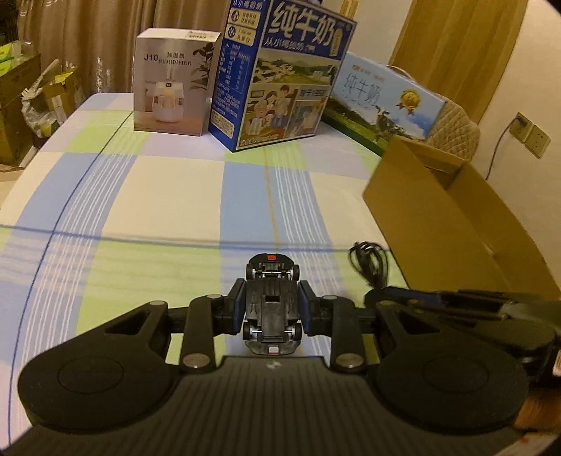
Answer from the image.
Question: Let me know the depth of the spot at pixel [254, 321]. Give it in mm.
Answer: Maybe 132 mm.

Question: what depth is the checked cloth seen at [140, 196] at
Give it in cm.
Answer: Maybe 31 cm.

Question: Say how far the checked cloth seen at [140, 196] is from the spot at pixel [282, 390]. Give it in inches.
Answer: I'd say 13 in.

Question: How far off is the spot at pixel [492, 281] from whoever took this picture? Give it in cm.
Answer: Looks like 19 cm.

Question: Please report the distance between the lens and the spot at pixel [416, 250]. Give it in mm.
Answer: The camera is 307 mm from the spot at pixel [416, 250].

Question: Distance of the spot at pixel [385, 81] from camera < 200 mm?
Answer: no

